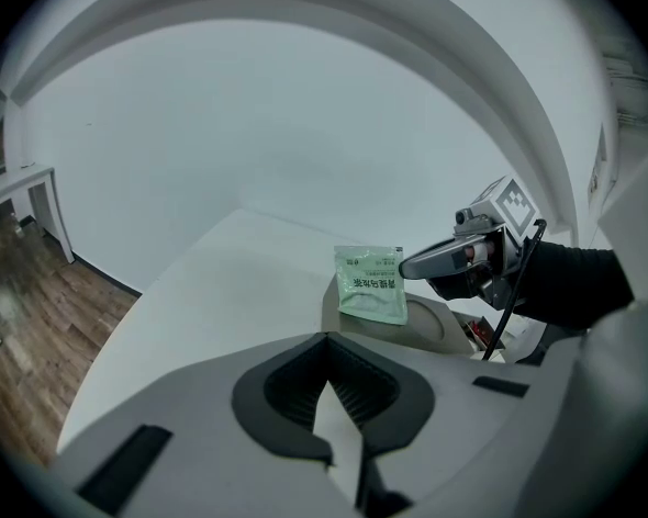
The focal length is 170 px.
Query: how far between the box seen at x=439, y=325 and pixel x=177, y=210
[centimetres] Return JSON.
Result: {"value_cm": 78.4}
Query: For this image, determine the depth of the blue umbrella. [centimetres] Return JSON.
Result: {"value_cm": null}
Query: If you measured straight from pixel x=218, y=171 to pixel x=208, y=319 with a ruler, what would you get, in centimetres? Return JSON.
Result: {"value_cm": 43.5}
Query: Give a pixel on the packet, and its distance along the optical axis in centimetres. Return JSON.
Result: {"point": [372, 284], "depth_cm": 18.8}
